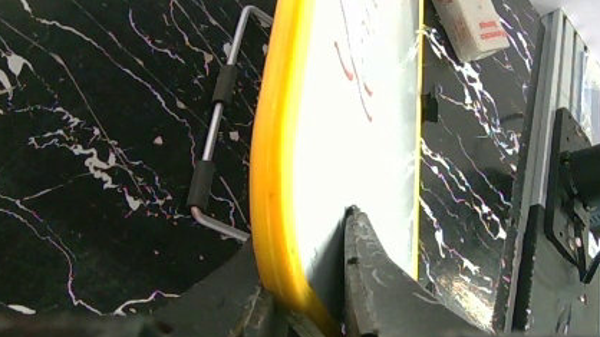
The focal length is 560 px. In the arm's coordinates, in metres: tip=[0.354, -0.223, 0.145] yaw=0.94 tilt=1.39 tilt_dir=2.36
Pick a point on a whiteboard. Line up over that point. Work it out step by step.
Whiteboard: at (336, 142)
Going straight down, the gripper lands at: (109, 305)
Offset right in the image ≈ -0.012 m (as if seen from straight overhead; perspective puts the point's pixel right of the landing spot)
Offset up in the image ≈ 0.011 m
Image right, in the arm's axes = (cos(yaw), sin(yaw)) = (cos(0.94), sin(0.94)) = (0.590, 0.808)
Image up, in the arm's axes = (-sin(yaw), cos(yaw)) = (-0.808, 0.590)
Move = offset right × image right + offset up × image up = -0.012 × (0.590, 0.808) + 0.011 × (-0.808, 0.590) = (-0.016, -0.003) m
Goal = tip + move = (0.354, -0.223) + (-0.016, -0.003) = (0.338, -0.226) m
Distance to move = √((-0.016)² + (-0.003)²) = 0.016 m
Lined up before the move (within 0.02 m)? 0.016 < 0.02, so yes
